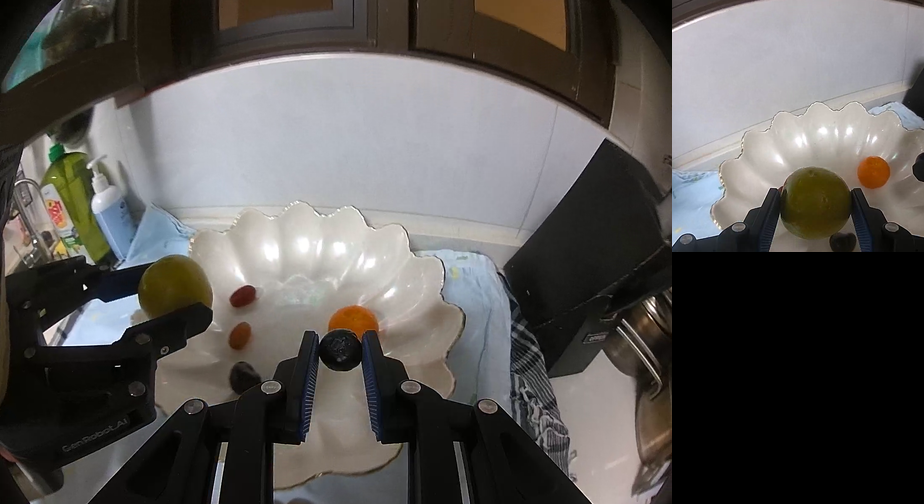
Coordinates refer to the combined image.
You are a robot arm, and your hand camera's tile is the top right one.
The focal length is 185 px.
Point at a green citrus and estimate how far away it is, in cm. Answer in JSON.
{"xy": [816, 207], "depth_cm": 9.3}
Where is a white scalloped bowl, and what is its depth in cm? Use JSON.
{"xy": [768, 137], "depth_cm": 26.4}
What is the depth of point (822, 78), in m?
0.289
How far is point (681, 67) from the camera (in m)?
0.176
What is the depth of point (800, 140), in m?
0.283
